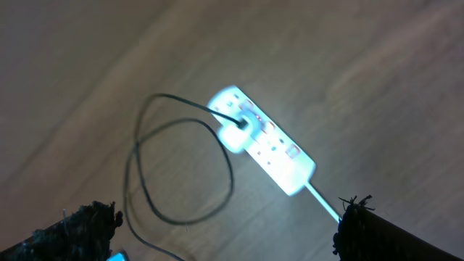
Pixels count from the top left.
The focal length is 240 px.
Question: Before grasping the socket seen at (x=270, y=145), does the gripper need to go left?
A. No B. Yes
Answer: A

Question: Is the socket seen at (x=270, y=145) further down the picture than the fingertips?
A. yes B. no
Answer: B

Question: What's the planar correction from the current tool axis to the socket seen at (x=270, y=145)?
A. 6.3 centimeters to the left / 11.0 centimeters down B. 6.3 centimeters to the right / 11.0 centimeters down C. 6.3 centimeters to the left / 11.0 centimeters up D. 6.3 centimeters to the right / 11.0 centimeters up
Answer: B

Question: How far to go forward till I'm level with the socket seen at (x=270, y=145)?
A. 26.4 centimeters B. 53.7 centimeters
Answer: A

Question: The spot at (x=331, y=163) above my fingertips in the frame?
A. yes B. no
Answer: A

